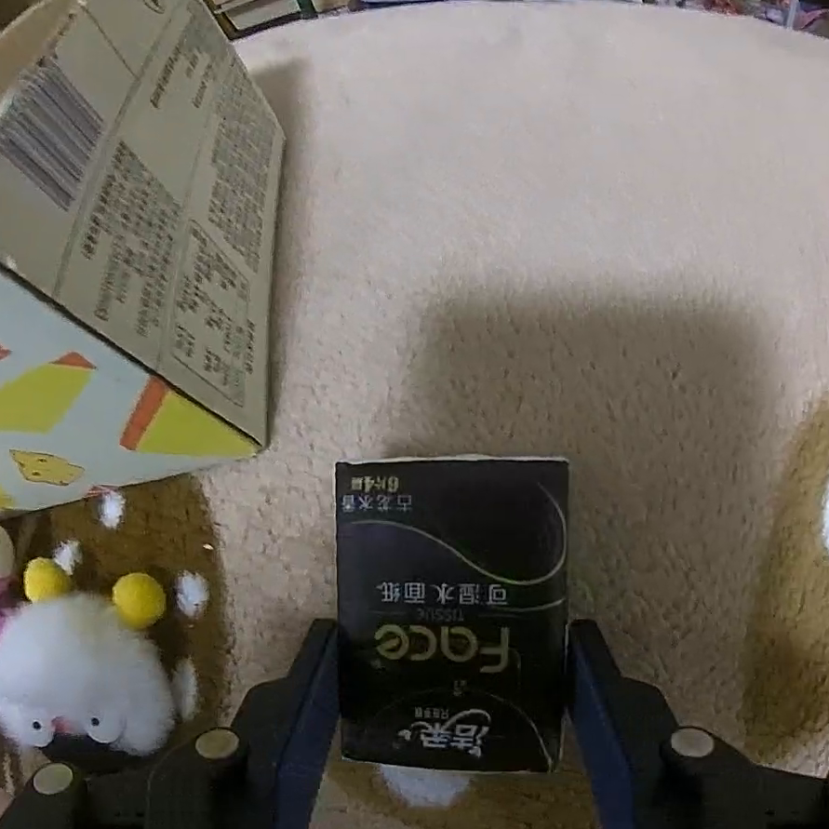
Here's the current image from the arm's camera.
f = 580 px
**Question:** How far is the cardboard box at (x=34, y=313) from the dark tissue pack at (x=453, y=610) in mm?
**Answer:** 94 millimeters

**Question:** Jaw opening for the dark tissue pack in mm?
**Answer:** 44 millimeters

**Question:** Give the depth of the cardboard box at (x=34, y=313) relative to the camera. In mm, please.
**Answer:** 77 millimeters

